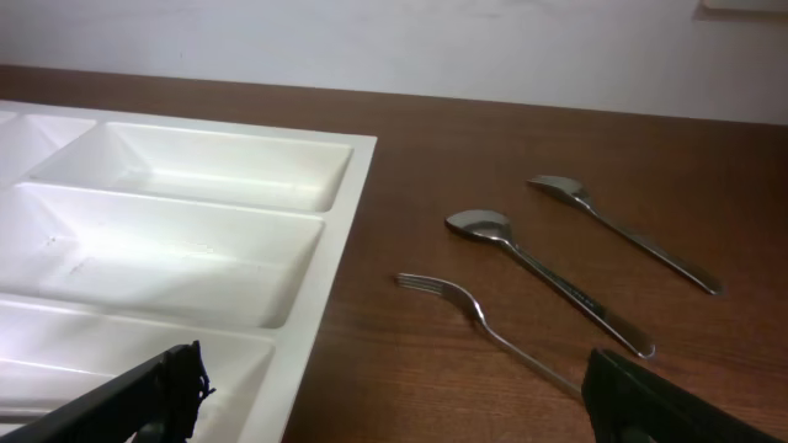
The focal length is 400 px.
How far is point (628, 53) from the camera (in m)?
0.53
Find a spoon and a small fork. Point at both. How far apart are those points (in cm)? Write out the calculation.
Spoon: at (480, 225), depth ≈ 35.2 cm
Small fork: at (431, 284), depth ≈ 31.1 cm
Gap across the image ≈ 6.6 cm
Depth gap = 35.2 − 31.1 = 4.1 cm
Straight-line distance = √(gap across the image² + depth gap²) = √(6.6² + 4.1²) = 7.8 cm
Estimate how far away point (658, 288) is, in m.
0.32
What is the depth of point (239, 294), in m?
0.30
